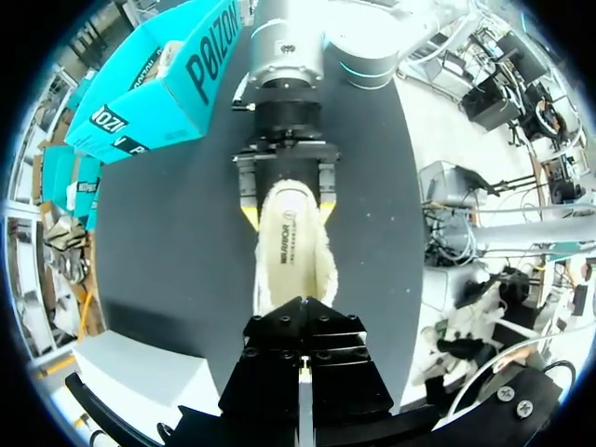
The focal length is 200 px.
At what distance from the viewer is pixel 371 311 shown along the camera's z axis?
0.930 ft

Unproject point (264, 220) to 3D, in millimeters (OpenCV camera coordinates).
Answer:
(-47, -10, 229)

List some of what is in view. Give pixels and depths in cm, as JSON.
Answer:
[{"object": "shoe", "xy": [290, 251], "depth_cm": 25.4}]

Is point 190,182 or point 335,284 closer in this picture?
point 335,284

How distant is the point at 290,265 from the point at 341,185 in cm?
14.1

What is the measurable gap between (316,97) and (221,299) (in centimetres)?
29.7

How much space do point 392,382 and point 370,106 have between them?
1.795ft

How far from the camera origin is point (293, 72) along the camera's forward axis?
165mm

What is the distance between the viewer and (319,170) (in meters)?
0.243

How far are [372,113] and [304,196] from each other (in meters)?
0.226

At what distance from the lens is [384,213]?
295 millimetres

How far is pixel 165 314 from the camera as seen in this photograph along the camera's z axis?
256 millimetres

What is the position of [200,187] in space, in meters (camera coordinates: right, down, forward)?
(-0.162, -0.065, 0.275)

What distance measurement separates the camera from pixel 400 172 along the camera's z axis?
30.3 centimetres

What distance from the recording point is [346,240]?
0.287 meters

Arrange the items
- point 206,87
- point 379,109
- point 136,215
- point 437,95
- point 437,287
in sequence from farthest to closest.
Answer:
1. point 437,95
2. point 437,287
3. point 379,109
4. point 136,215
5. point 206,87

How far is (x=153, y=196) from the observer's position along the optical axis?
0.266m

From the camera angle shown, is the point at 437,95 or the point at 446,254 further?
the point at 437,95
